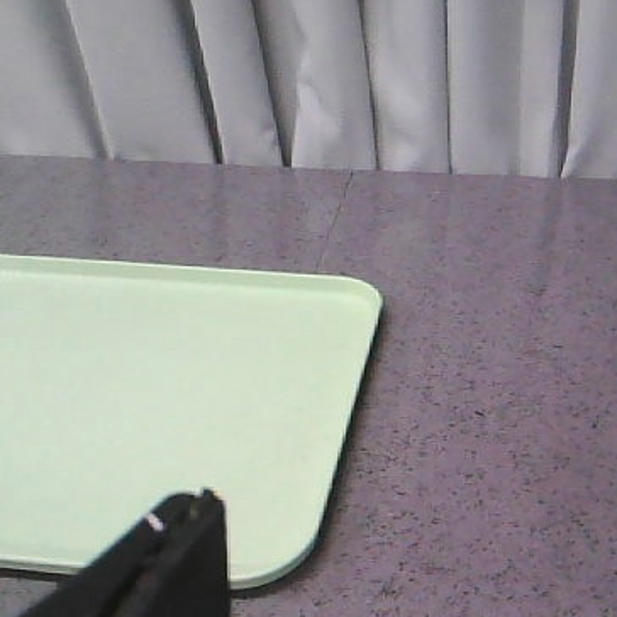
<question>How far does the light green tray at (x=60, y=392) lie from the point of view of this shot? A rough figure will do.</question>
<answer>48 centimeters from the camera.</answer>
<question>For the next grasp on the light green tray, shift left or shift right?</question>
<answer>The light green tray? left.</answer>
